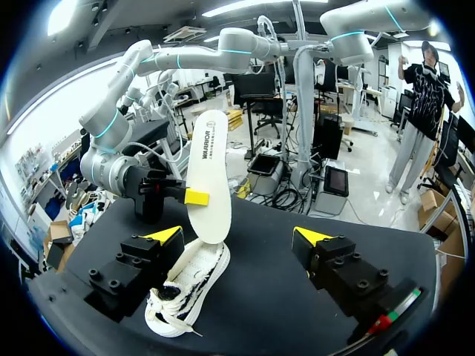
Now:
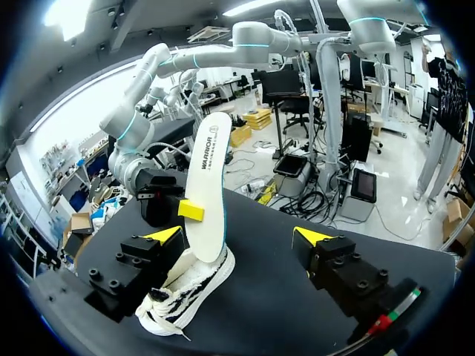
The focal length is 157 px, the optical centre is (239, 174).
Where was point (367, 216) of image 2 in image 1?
[340, 209]
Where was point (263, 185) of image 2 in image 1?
[236, 184]
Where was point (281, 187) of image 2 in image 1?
[255, 186]
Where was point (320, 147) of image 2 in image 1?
[292, 146]
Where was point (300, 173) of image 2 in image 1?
[273, 171]
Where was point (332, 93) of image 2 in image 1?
[306, 95]
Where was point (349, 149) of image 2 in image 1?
[320, 148]
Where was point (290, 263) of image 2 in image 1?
[280, 249]
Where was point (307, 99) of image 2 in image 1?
[280, 101]
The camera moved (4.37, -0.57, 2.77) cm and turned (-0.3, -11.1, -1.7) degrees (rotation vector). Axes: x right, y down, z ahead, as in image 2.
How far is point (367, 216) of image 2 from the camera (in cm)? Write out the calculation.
In image 1: (340, 209)
Lens distortion: too large to triangulate
Depth by eye ≈ 77.0 cm
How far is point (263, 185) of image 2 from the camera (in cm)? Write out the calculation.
In image 1: (236, 184)
Lens distortion: small
With the camera's turn undone = (236, 184) rotated by (0.3, 11.1, 1.7) degrees = (266, 184)
Shift in x = 266 - 263 = 3 px, too small to triangulate
Depth by eye ≈ 154.1 cm
